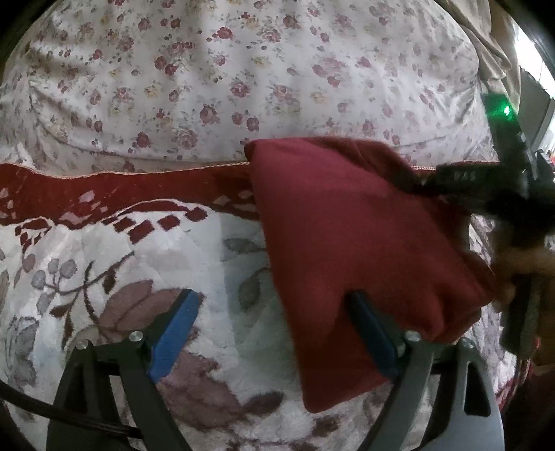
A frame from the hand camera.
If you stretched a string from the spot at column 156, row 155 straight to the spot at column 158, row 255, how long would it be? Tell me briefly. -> About 19.0 centimeters.
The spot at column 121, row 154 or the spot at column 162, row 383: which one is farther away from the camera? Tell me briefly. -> The spot at column 121, row 154, by depth.
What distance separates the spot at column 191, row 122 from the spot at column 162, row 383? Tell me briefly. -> Around 30.9 centimeters, point to point.
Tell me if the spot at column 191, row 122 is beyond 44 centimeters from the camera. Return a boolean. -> False
